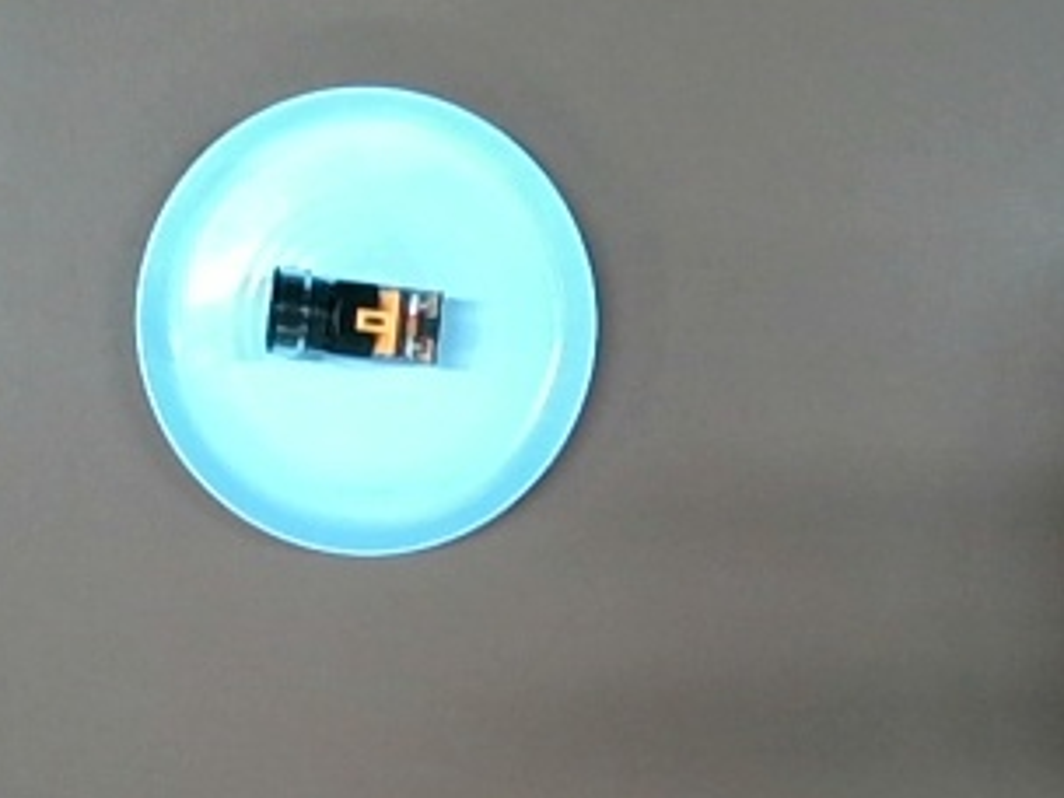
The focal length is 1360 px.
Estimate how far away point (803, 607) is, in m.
0.586
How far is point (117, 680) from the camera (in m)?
0.588
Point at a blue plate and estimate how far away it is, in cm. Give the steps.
Pixel: (351, 183)
Endpoints: (203, 157), (529, 484)
Apparent size = √((529 − 203)² + (484 − 157)²) = 462 px
Physical size ≈ 18.5 cm
Depth = focal length × physical size / apparent size = 1360 × 18.5 / 462 = 54.5 cm
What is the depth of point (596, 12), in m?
0.544
